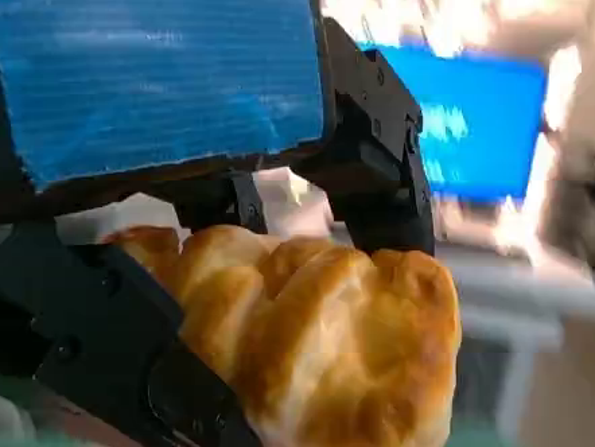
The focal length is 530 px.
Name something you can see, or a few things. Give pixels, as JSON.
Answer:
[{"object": "roll", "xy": [323, 352]}]

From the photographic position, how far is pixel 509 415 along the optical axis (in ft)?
3.325

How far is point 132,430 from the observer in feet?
0.276

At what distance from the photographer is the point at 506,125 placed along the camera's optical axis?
1180 millimetres

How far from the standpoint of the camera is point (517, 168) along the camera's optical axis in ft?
3.906

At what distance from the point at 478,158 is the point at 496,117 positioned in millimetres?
99

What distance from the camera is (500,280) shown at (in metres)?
0.932

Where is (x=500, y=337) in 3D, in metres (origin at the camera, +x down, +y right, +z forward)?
(0.210, 0.375, 0.956)

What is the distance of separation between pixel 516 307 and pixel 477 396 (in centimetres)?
21.3

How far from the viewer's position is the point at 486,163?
3.898 ft

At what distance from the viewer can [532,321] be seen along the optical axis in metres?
0.940

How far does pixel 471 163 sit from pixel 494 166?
55mm

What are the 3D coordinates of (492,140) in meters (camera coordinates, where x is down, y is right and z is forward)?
(-0.188, 0.443, 1.183)

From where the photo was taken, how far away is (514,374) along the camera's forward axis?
3.286 ft
